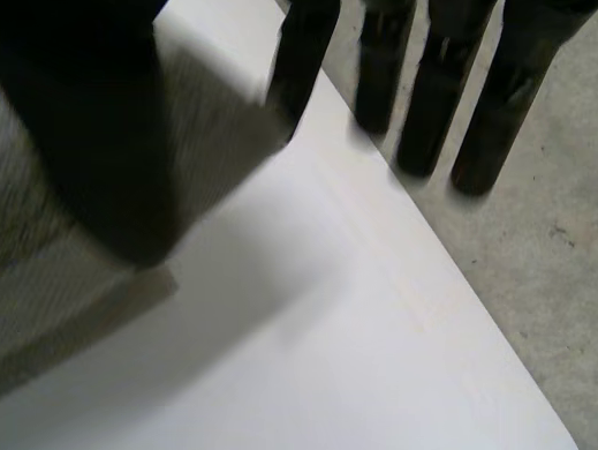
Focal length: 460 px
dist point 550,230 to the grey floor @ 589,253? In meters, please. Roughly is fine. Digits only. Answer: 0.04
What is the distance between point 575,240 and point 277,39, measured point to point? In meters, please. Roughly is fine. Digits only. Answer: 0.37
Does the gap between the lens and the grey floor @ 589,253 exceed 0.77 metres? True or false? Answer: False.
